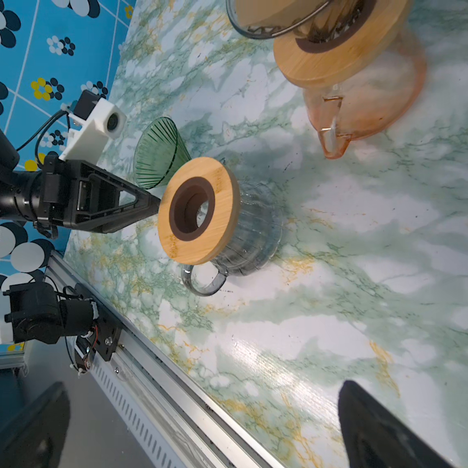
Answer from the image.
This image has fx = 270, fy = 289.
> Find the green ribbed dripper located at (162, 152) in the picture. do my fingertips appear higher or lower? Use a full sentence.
The fingertips are lower in the picture.
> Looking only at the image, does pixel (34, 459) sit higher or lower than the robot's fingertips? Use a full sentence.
Pixel (34, 459) is lower in the image.
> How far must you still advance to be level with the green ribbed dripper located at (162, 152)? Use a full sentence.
Looking down the gripper's axis, the fingertips are behind the green ribbed dripper located at (162, 152) by 349 mm.
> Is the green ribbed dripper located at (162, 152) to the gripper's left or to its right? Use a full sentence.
To reach the green ribbed dripper located at (162, 152), the hand has to go left.
